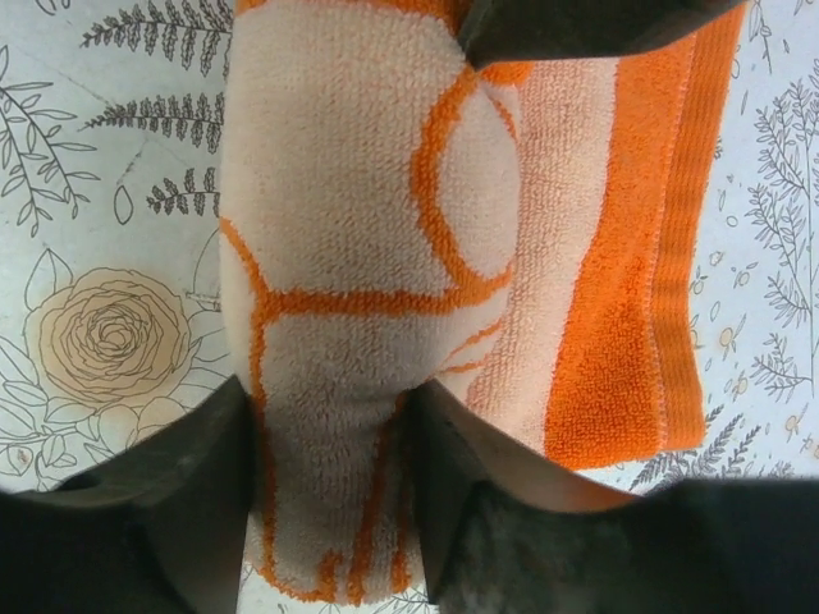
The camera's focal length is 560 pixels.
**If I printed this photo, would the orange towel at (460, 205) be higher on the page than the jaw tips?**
yes

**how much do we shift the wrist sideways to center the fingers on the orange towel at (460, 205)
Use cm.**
2.5 cm right

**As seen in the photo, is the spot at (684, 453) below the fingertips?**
yes

